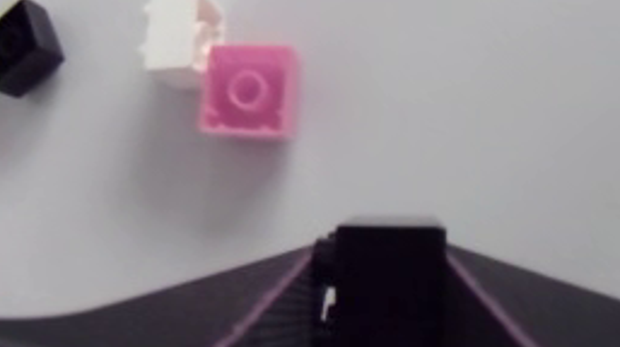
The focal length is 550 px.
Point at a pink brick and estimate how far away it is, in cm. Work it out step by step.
Pixel: (249, 90)
Endpoints: (247, 136), (251, 46)
Span in pixels = √((251 - 247)² + (136 - 46)²) = 90 px
Actual span ≈ 3.2 cm
Distance from the camera = focal length × actual span / span in pixels = 550 × 3.2 / 90 = 19.6 cm
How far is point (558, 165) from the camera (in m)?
0.197
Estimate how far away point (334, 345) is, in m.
0.095
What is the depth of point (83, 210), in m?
0.206
